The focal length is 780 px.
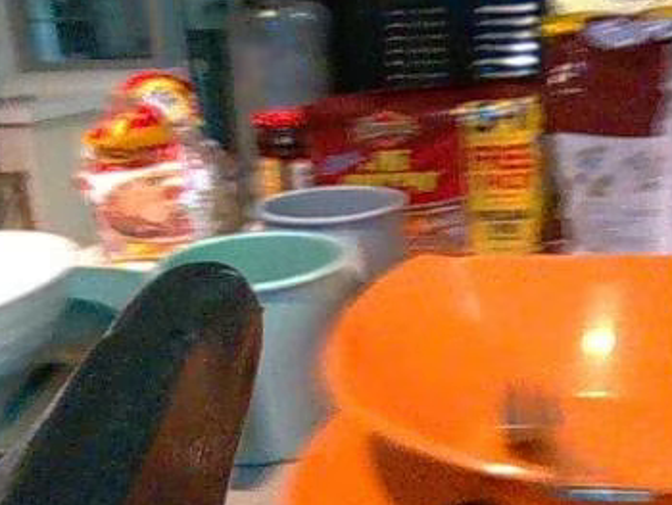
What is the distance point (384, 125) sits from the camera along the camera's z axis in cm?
54.0

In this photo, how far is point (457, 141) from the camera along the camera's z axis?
0.524 meters

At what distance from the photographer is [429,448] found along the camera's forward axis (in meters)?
0.199

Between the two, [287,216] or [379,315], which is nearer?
[379,315]

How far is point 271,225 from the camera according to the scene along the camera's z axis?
0.403 metres

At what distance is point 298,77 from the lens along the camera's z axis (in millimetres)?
669

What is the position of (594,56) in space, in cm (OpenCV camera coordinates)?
(16.4, -12.4, 48.2)

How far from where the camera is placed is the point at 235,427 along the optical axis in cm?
9.5

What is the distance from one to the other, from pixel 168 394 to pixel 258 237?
293 millimetres

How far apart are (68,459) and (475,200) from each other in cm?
48.4

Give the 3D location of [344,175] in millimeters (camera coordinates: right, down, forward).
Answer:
(7, -54, 558)

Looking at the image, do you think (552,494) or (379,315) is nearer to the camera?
(552,494)

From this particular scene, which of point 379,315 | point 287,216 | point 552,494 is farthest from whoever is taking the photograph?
point 287,216

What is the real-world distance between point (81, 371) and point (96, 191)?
1.850 ft

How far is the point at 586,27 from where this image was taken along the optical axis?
0.511 meters

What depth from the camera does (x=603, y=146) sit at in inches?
18.57

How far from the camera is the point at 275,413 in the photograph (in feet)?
0.987

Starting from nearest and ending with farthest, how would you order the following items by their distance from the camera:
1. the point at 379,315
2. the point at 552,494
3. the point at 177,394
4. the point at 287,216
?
the point at 177,394
the point at 552,494
the point at 379,315
the point at 287,216

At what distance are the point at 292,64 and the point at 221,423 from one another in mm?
605

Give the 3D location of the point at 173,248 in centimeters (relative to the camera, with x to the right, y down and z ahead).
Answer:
(-12.2, -0.2, 60.8)

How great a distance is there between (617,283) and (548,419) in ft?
0.231

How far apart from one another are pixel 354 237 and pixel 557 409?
0.134 metres
